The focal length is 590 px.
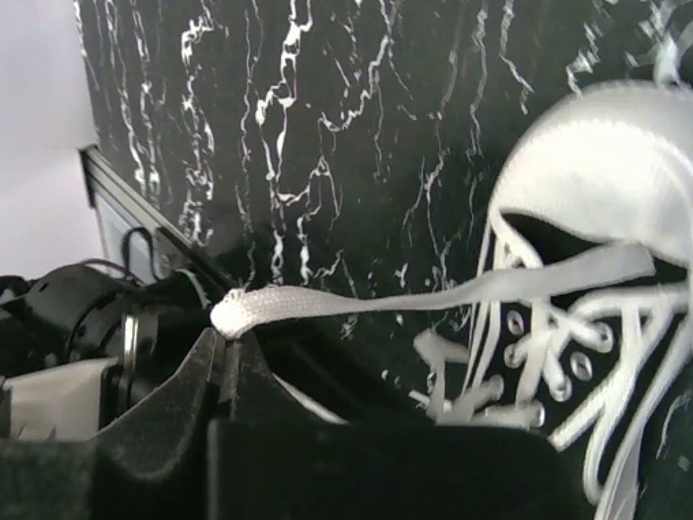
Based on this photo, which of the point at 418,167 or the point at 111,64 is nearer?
the point at 418,167

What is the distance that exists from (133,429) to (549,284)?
19.8 centimetres

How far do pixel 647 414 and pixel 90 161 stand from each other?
72.6cm

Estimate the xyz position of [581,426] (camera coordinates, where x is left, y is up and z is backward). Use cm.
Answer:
(-9.1, -6.5, -24.5)

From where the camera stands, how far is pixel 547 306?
0.249m

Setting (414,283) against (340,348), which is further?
(414,283)

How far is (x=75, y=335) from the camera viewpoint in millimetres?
247

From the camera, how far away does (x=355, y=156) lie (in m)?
0.373

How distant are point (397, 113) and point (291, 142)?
10.5cm

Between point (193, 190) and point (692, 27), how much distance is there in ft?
1.417

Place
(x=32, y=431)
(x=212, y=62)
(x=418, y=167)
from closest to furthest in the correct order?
(x=32, y=431)
(x=418, y=167)
(x=212, y=62)

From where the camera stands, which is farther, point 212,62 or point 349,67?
point 212,62

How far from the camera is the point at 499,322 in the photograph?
10.64 inches

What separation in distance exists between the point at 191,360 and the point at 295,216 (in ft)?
1.109

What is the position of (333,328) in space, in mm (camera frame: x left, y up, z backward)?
(11, -52, -458)

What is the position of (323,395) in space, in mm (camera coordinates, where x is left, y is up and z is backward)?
(9, -53, -232)

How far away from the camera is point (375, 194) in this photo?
1.222ft

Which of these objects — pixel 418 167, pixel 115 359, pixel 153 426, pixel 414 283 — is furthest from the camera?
pixel 414 283

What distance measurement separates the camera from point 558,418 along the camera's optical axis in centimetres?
25.1

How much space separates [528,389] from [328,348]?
0.084m

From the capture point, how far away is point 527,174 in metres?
0.244

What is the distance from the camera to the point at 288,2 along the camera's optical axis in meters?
0.367

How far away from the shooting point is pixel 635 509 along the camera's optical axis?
12.39 inches
